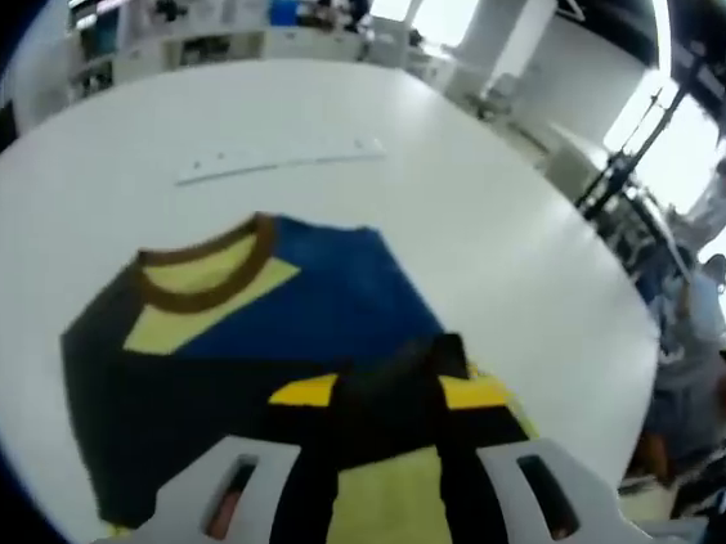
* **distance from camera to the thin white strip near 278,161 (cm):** 30.9
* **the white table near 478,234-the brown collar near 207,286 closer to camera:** brown collar
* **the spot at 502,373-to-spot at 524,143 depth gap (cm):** 309.2
